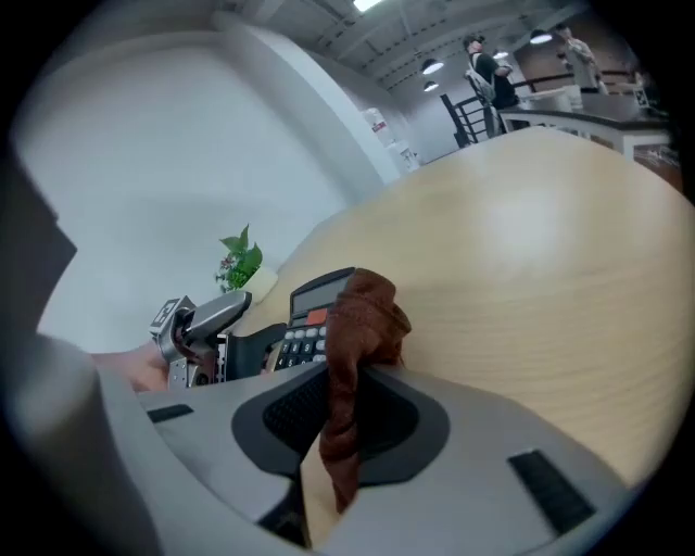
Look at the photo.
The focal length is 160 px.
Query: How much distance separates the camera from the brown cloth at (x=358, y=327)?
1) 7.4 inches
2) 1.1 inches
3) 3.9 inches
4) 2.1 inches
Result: 3
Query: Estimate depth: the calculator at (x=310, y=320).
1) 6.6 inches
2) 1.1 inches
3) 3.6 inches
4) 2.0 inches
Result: 1
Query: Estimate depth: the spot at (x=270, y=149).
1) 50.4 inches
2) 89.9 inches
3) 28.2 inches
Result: 3
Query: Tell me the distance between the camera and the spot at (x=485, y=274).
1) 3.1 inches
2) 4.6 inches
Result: 2
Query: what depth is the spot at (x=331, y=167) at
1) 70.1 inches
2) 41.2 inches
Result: 2
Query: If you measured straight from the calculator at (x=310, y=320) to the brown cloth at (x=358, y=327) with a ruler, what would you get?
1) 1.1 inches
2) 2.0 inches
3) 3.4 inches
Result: 3
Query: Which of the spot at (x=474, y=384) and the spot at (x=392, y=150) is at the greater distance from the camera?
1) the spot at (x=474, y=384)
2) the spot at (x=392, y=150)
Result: 2
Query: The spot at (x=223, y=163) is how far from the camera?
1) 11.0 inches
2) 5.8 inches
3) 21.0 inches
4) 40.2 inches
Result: 3
